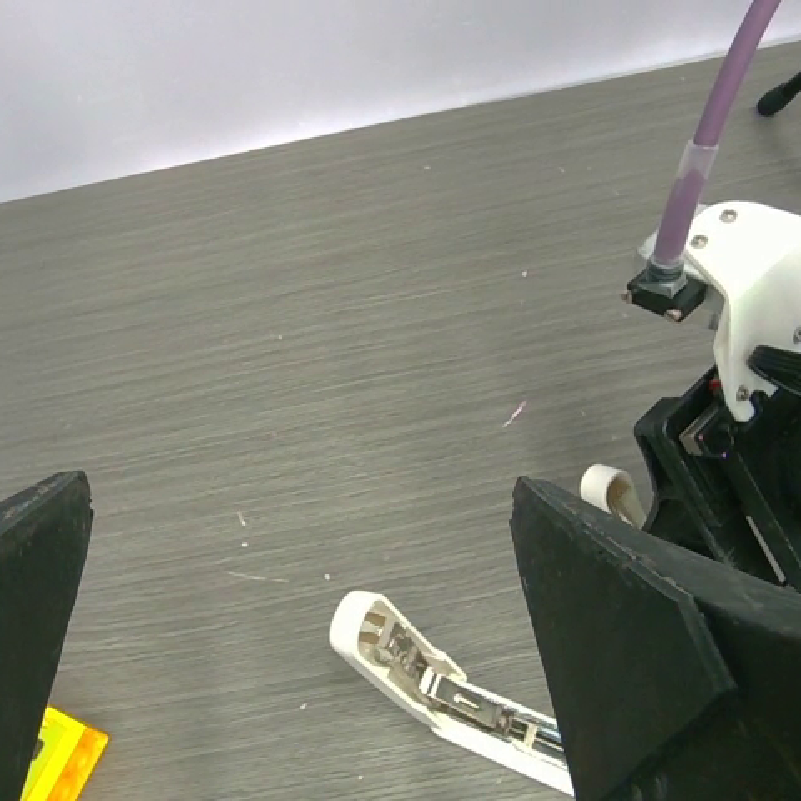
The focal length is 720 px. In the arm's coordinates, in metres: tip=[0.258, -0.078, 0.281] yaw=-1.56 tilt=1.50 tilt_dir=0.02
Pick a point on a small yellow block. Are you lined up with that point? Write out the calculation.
Small yellow block: pixel (69, 741)
Spot straight below the gripper: (381, 748)
Offset right in the image ≈ -0.154 m
Offset up in the image ≈ 0.003 m
Image right, in the arm's axes = (cos(yaw), sin(yaw)) = (cos(-1.56), sin(-1.56)) = (0.011, -1.000)
Image up, in the arm's axes = (-sin(yaw), cos(yaw)) = (1.000, 0.011)
Move = offset right · image right + offset up · image up = -0.154 · (0.011, -1.000) + 0.003 · (1.000, 0.011) = (0.001, 0.154) m
New position = tip + move = (0.258, -0.078) + (0.001, 0.154) = (0.259, 0.076) m
Length of the move = √(0.001² + 0.154²) = 0.154 m
Lined up (within 0.02 m)? 0.154 ≥ 0.02, so no
